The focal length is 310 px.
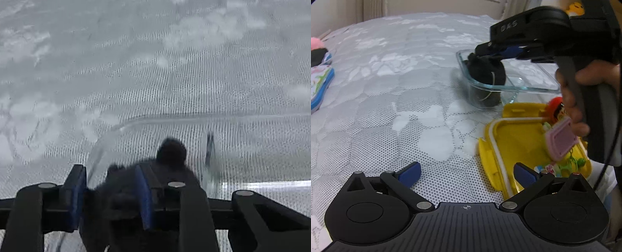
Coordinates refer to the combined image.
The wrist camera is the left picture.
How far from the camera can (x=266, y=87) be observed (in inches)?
12.24

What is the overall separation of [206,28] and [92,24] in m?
0.212

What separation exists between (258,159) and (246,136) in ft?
0.089

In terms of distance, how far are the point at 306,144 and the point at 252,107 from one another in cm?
6.8

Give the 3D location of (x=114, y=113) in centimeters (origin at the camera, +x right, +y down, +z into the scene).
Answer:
(-4.2, -1.3, 32.8)

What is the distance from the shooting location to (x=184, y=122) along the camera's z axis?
299 millimetres

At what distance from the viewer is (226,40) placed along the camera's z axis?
393 mm

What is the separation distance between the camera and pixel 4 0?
2.810 ft

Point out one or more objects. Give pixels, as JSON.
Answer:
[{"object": "plush toy", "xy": [113, 208]}]

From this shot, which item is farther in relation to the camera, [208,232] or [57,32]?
[57,32]

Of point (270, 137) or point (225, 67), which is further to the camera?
point (225, 67)

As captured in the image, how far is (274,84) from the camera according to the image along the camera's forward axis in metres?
0.311

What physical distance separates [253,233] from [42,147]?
0.275 metres

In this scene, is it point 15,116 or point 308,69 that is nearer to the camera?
point 308,69

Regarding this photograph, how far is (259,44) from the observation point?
1.223 feet

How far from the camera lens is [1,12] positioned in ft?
2.485

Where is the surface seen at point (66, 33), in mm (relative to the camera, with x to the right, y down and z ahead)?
(-154, -161, 516)

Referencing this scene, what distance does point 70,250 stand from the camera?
0.643ft
